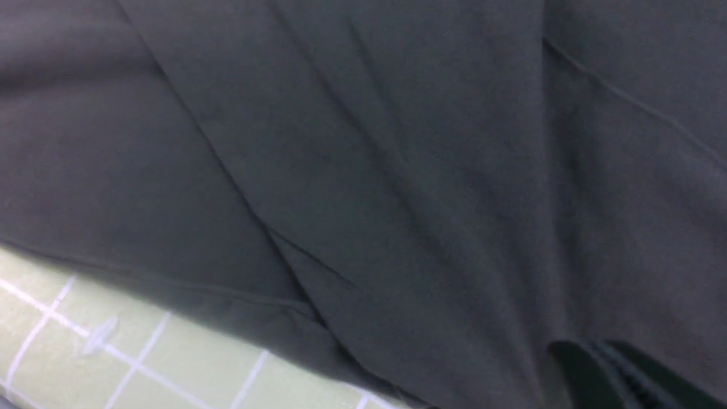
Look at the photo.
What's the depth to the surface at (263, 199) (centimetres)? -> Somewhere near 30.3 cm.
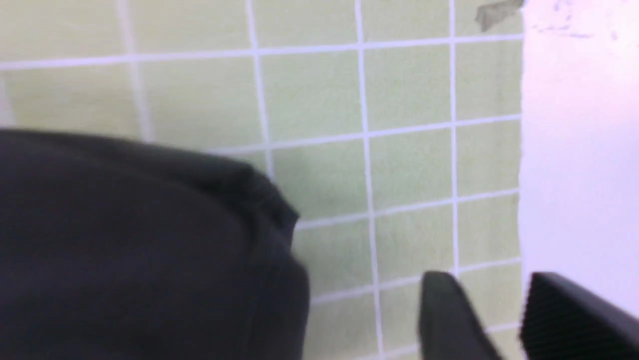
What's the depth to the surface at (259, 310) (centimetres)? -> Somewhere near 21.6 cm.
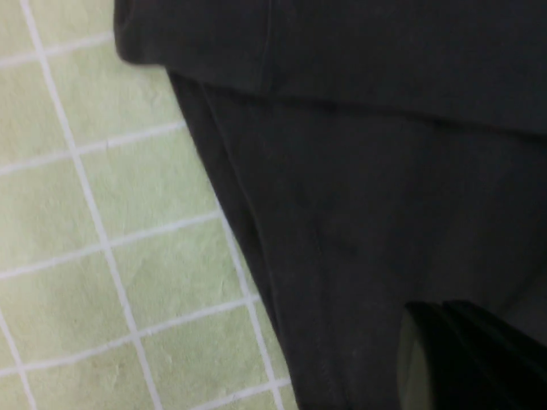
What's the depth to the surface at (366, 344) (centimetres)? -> Somewhere near 21.8 cm.
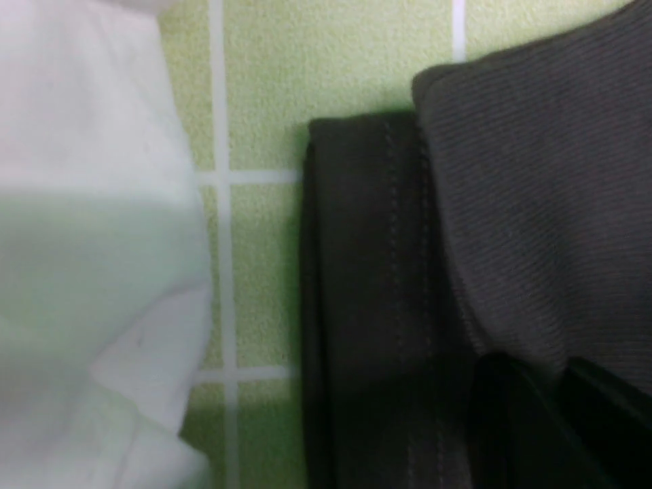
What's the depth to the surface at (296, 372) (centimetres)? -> Somewhere near 11.5 cm.
